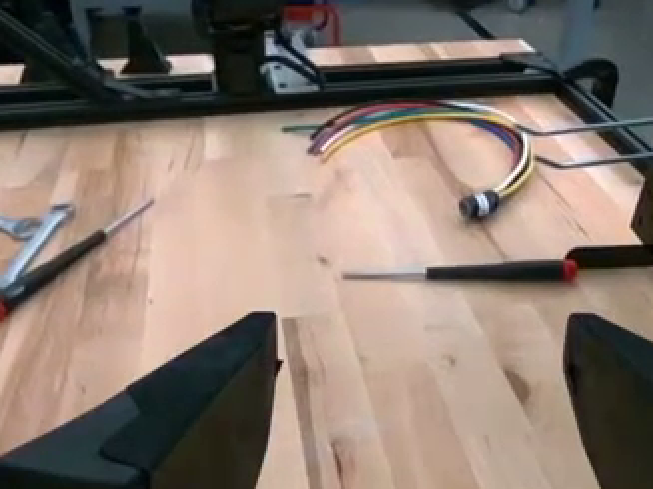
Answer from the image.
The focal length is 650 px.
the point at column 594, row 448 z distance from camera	0.094 metres
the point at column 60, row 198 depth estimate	0.566 metres
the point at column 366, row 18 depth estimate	3.222 metres
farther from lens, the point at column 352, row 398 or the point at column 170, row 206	The point at column 170, row 206
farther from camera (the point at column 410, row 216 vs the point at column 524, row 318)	The point at column 410, row 216
